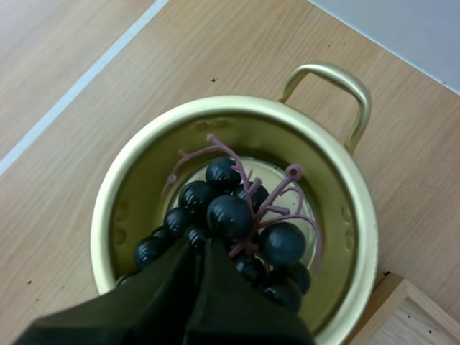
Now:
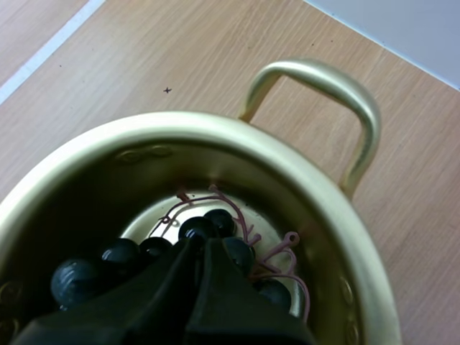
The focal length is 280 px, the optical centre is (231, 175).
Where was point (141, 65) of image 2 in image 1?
[193, 60]
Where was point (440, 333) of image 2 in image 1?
[414, 260]
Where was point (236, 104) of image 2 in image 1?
[269, 90]
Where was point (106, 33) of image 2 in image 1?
[164, 34]
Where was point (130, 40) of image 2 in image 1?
[183, 40]
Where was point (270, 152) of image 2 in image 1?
[299, 122]
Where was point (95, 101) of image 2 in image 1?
[157, 88]
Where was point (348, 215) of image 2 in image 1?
[349, 162]
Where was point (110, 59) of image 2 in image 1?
[167, 55]
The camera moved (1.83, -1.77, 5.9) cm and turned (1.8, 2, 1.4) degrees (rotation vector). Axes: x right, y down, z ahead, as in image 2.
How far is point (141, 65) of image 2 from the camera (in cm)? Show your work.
Same point in image 1: (193, 60)
Lens distortion: small
Corrected for the turn = (193, 60) rotated by (-1.8, -2, -1.4) degrees = (181, 71)
Parallax in x = 181 − 141 = 40 px
Pixels from centre = 181 − 231 = -50 px
Depth = (focal length × move right − pixels from centre × move ahead) ÷ parallax = (280 × 1.83 − (-50) × 5.9) ÷ 40 = (512.4 − (-295)) ÷ 40 = 807.4 ÷ 40 = 20.2 cm
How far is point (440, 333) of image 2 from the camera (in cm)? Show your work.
Same point in image 1: (414, 260)
Lens distortion: small
Corrected for the turn = (414, 260) rotated by (-1.8, -2, -1.4) degrees = (404, 263)
Parallax in y = 263 − 333 = -70 px
Pixels from centre = 263 − 175 = 88 px
Depth = (focal length × move down − pixels from centre × move ahead) ÷ parallax = (280 × (-1.77) − 88 × 5.9) ÷ (-70) = (-495.6 − 519.2) ÷ (-70) = -1014.8 ÷ (-70) = 14.5 cm
